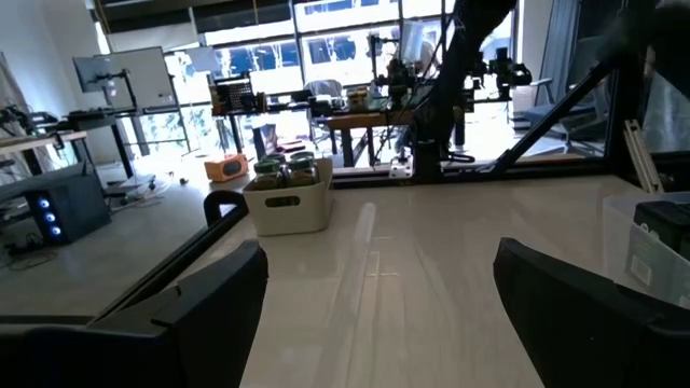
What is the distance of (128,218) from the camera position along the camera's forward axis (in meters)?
2.960

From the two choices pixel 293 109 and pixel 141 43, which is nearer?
pixel 293 109

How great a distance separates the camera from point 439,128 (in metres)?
0.722

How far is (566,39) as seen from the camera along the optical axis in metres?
2.823

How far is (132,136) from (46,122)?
0.836 meters

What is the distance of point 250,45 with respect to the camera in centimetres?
384.8

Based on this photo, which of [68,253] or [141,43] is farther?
[141,43]

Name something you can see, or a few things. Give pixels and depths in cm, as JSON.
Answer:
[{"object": "grey bin", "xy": [286, 203], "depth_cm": 60.6}]

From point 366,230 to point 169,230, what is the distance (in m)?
2.453

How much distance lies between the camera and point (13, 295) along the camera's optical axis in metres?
2.013

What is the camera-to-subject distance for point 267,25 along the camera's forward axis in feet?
12.400

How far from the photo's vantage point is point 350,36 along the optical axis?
3.703 m

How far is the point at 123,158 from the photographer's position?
12.506 ft

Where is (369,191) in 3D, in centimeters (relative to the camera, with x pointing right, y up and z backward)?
(4.7, 1.4, -77.8)

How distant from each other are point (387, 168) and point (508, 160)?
276 mm

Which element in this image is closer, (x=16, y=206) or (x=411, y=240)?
(x=411, y=240)

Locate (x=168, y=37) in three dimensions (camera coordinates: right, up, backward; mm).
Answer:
(-2038, 1824, -3926)

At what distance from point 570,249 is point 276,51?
391.5 cm
